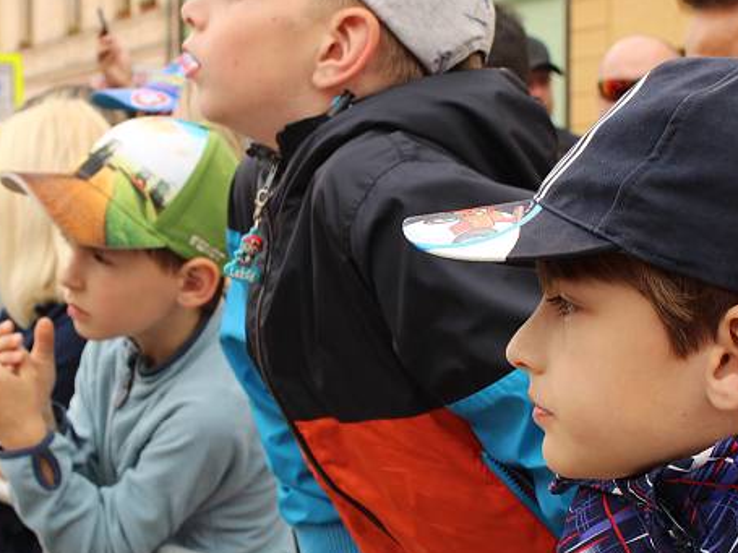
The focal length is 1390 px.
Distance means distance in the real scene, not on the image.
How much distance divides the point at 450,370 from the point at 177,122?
4.01 feet

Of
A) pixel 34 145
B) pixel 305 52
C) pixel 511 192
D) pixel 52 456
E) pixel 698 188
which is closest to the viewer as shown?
pixel 698 188

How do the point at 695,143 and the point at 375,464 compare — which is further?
the point at 375,464

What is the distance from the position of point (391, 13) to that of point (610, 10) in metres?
12.3

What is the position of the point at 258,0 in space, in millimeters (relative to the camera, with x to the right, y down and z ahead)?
(-149, -372, 1877)

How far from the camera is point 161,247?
2.49m

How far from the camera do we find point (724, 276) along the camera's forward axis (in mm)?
1209

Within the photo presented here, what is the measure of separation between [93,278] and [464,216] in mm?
1196

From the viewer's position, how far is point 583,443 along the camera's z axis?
1.32m

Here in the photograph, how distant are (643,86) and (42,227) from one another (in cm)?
192

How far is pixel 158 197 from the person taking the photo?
8.15ft

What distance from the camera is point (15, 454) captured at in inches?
89.7

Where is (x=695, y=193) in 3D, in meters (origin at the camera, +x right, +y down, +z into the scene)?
(0.28, -0.07, 1.22)

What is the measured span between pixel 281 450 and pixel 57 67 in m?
25.9

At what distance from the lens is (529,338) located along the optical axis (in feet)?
4.46

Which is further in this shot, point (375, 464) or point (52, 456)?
point (52, 456)

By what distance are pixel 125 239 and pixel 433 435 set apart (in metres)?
1.00

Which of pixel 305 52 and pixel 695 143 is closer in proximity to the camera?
pixel 695 143

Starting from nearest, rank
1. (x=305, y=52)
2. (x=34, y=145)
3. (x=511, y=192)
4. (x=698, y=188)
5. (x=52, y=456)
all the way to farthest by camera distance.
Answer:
(x=698, y=188), (x=511, y=192), (x=305, y=52), (x=52, y=456), (x=34, y=145)

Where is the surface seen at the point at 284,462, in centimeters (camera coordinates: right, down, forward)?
(-12, 27, 203)

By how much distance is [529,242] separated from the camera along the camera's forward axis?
50.7 inches

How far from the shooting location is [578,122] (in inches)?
542

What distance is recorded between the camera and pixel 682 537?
1299 mm
